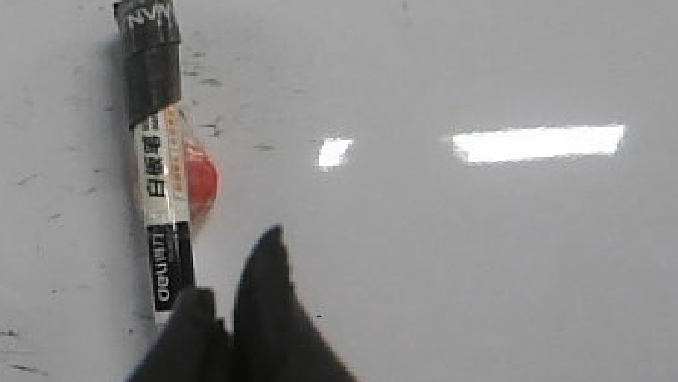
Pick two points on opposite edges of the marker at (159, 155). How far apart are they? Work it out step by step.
Physical size ≈ 1.7 cm
Endpoints: (135, 158), (184, 152)
Size in pixels = √((184 - 135)² + (158 - 152)²) = 49 px
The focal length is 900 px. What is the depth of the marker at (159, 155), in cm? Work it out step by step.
Depth = focal length · physical size / size in pixels = 900 · 1.7 / 49 = 31.2 cm
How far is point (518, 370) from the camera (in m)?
0.319
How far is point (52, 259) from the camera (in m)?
0.323
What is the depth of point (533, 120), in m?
0.326
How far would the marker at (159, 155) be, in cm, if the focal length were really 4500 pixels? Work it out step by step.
Depth = focal length · physical size / size in pixels = 4500 · 1.7 / 49 = 156.1 cm
